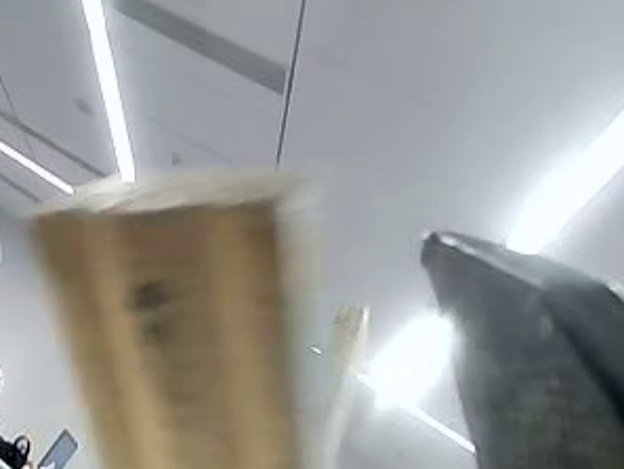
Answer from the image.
How far apart are the point at (146, 434) and the point at (545, 291) in real space, point to point in m?
0.069 meters.

How much more distant from the viewpoint is the point at (173, 272) than the point at (585, 341) in m?
0.023 meters.

Please tell me the depth of the point at (146, 434) as seen from the camera. In m, please.
0.110 meters.

is the camera less than 0.23 meters away from the point at (211, 318)
Answer yes or no.
Yes.

what depth is the point at (545, 291) at
In m, please.
0.078 meters.

Has the point at (610, 444) got more than 0.035 meters of space between it and the camera? Answer yes or no.
Yes.

What depth would a depth sensor at the camera report for the point at (194, 234) in m?
0.091 meters.

How far is the point at (585, 341) located from the point at (173, 272) in m?
0.053 meters.

